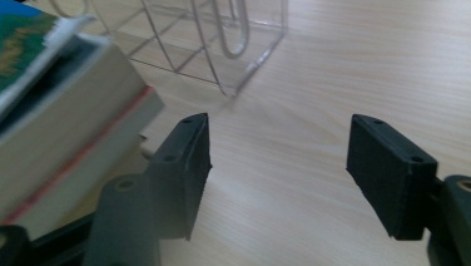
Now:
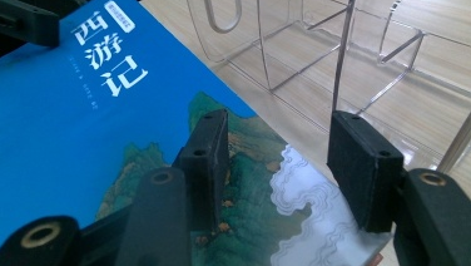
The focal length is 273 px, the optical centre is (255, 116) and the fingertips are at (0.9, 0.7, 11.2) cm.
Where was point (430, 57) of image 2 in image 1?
[250, 9]
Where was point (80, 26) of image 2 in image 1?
out of view
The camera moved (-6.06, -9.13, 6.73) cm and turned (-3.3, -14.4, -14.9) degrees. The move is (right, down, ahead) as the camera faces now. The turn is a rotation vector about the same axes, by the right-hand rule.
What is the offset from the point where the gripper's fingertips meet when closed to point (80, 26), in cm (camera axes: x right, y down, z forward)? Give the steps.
Match in image 1: out of view, so can't triangulate
Depth by eye ~ 19.1 cm
Right of the camera = (x - centre x) * depth / focal length = (80 - 255) * 19.1 / 273 = -12.2 cm
Down from the camera = (y - centre y) * depth / focal length = (26 - 116) * 19.1 / 273 = -6.3 cm
From the fingertips = (right, down, depth) - fingertips = (-12.2, -6.3, 19.1) - (0.9, 0.7, 11.2) = (-13.1, -7.0, 7.9) cm
Between the fingers? no
